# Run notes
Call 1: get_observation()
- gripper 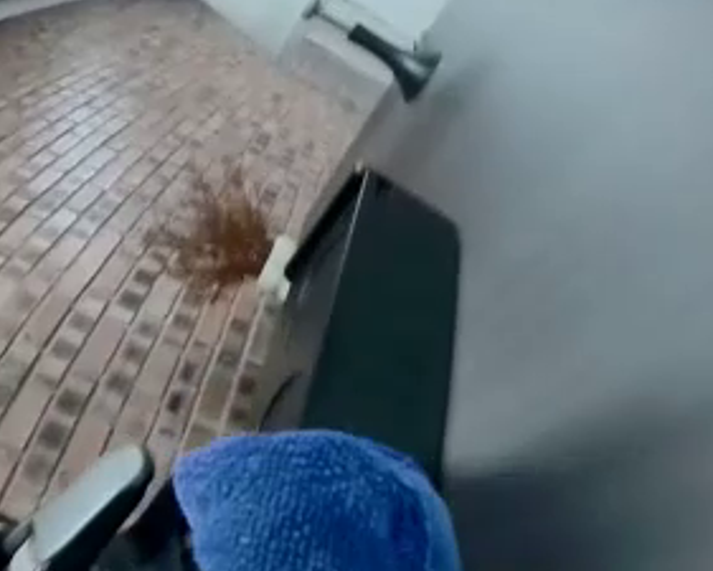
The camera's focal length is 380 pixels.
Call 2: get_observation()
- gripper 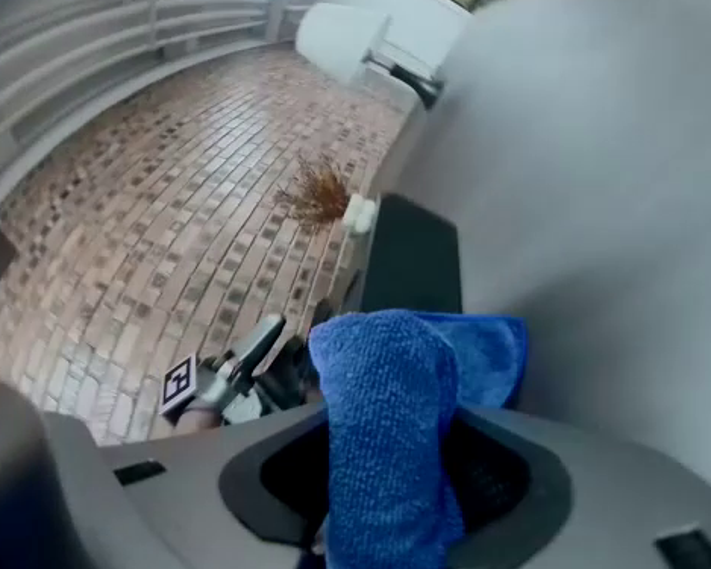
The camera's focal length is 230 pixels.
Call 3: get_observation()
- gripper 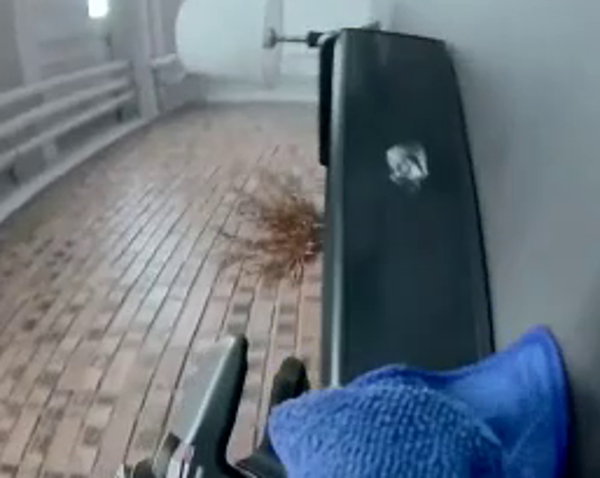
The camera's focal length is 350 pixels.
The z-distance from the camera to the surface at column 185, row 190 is 166.5 cm.
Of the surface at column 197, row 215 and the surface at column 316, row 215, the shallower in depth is the surface at column 316, row 215.
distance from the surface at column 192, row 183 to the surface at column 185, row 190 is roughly 8.2 cm
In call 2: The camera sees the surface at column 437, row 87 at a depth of 44.4 cm.
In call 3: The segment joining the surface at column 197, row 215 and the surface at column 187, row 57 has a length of 78.9 cm.
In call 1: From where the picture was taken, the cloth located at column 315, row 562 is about 6.6 cm away.
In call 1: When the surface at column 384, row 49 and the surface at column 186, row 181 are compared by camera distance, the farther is the surface at column 186, row 181.
